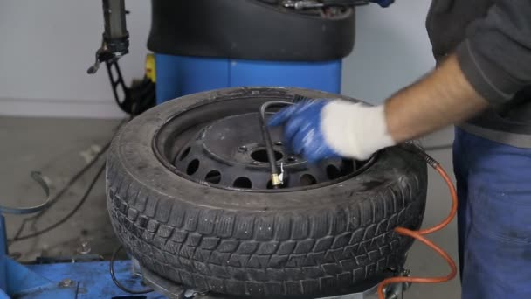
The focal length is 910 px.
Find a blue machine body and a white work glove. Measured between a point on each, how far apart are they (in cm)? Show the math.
Blue machine body: at (240, 74), depth ~ 234.4 cm
White work glove: at (334, 129), depth ~ 160.3 cm
Gap across the image ~ 24.3 cm
Depth gap = 234.4 - 160.3 = 74.1 cm
Straight-line distance = sqrt(gap across the image**2 + depth gap**2) = sqrt(24.3**2 + 74.1**2) = 78.0 cm
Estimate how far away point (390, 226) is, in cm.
152.5
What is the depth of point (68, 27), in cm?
329.7
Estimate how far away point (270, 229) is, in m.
1.461
